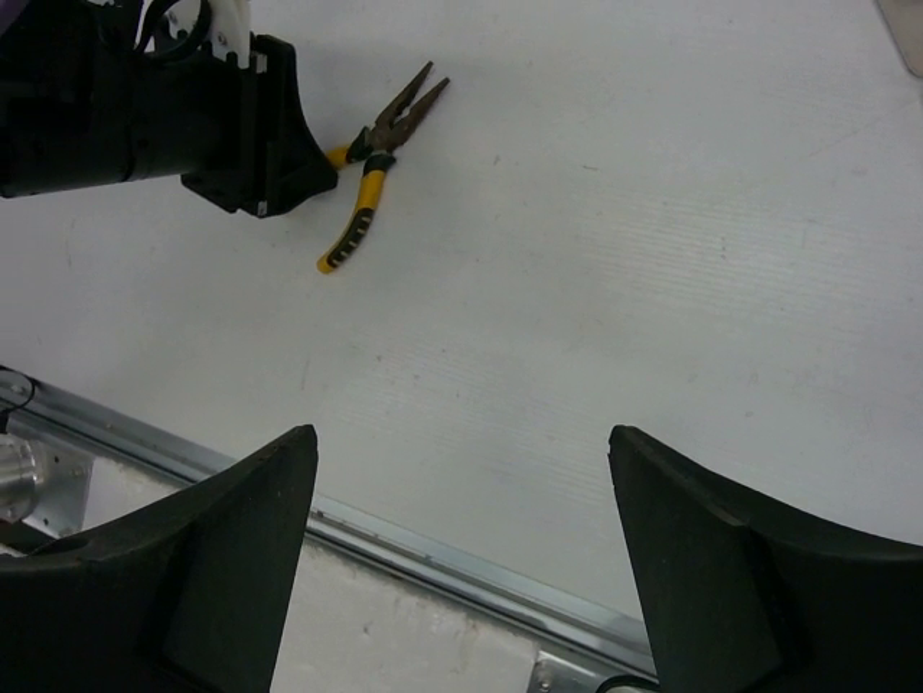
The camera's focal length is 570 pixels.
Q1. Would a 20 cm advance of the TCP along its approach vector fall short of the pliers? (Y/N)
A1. Y

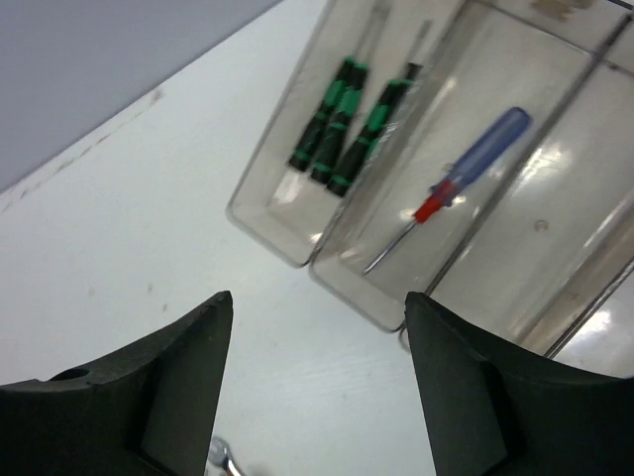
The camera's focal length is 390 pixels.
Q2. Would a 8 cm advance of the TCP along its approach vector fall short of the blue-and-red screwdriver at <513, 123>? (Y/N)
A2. Y

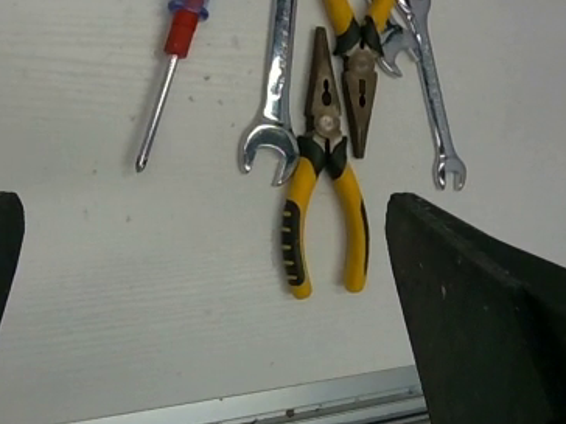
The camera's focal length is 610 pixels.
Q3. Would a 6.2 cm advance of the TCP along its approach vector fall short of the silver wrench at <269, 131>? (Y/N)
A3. Y

